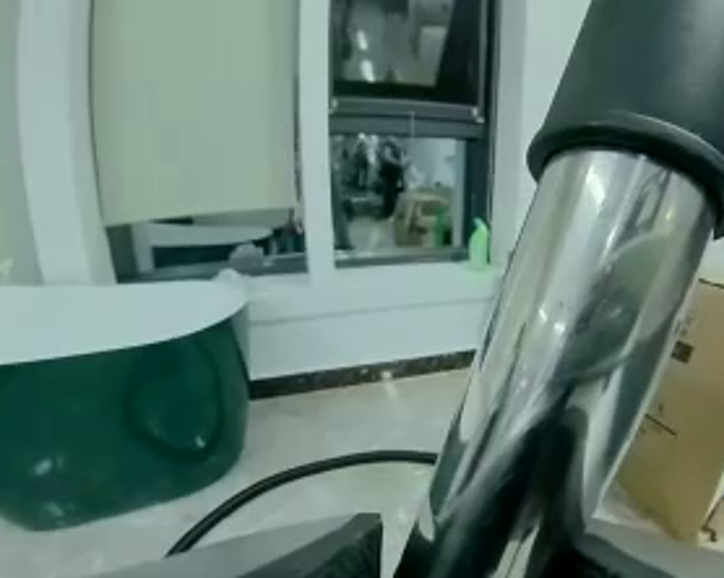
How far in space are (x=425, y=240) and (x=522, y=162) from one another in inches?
23.43

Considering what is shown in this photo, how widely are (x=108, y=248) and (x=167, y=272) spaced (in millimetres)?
412

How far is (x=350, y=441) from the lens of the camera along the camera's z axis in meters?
1.29

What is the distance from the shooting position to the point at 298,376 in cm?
157.1

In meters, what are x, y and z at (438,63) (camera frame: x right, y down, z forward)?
(0.293, -0.978, 1.569)

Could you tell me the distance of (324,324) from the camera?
152.7cm

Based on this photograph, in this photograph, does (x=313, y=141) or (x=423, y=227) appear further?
(x=423, y=227)

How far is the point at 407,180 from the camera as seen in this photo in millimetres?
1749

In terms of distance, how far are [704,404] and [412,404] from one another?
102.4 cm

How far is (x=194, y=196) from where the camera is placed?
1.51 meters

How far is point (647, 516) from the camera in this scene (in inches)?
30.66

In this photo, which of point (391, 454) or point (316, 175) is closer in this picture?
point (391, 454)

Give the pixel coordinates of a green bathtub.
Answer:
(48, 407)

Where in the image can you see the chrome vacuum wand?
(566, 300)

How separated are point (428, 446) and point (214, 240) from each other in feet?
4.70

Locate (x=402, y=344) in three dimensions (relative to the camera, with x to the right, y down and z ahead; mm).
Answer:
(163, 231, 1613)

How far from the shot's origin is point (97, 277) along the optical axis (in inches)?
55.43

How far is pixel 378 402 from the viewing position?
1496 millimetres
